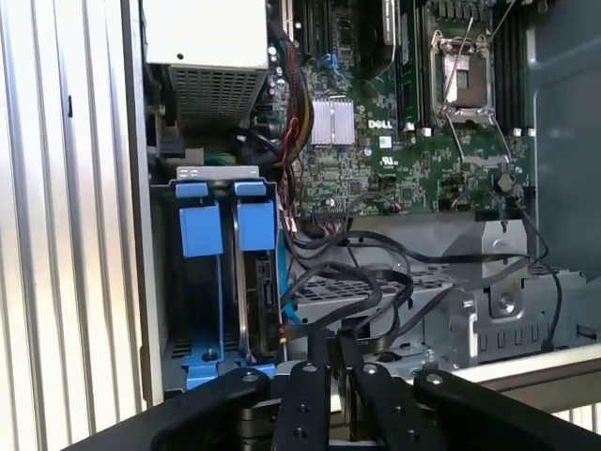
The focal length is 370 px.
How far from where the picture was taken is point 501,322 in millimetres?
324

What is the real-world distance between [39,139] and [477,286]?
0.376 metres

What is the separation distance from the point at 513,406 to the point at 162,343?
179 mm

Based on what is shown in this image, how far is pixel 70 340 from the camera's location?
32.0cm

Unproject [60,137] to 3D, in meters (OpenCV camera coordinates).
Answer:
(-0.206, -0.080, 0.317)

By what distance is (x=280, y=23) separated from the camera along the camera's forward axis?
33.5cm

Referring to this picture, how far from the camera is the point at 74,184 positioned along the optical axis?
32.1cm

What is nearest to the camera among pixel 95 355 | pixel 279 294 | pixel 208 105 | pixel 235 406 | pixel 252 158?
pixel 235 406

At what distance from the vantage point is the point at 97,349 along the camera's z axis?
0.326m

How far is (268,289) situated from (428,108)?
0.278 m

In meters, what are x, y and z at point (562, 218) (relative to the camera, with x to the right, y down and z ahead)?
(0.286, -0.013, 0.401)

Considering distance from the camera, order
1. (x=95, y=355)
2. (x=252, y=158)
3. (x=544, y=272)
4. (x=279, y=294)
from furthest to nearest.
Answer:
(x=544, y=272), (x=95, y=355), (x=252, y=158), (x=279, y=294)

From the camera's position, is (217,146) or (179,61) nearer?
(179,61)

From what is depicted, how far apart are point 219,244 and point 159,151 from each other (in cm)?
6.2

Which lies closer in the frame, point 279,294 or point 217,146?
point 279,294

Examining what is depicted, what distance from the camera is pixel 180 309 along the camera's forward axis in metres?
0.327

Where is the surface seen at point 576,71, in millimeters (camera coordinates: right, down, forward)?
(284, -163, 378)

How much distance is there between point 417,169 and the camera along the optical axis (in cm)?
39.0

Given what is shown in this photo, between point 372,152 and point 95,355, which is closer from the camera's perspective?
point 95,355

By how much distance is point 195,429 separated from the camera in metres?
0.088

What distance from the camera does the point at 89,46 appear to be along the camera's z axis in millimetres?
323

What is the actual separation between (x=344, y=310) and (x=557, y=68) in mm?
357

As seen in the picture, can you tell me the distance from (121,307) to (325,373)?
0.919ft
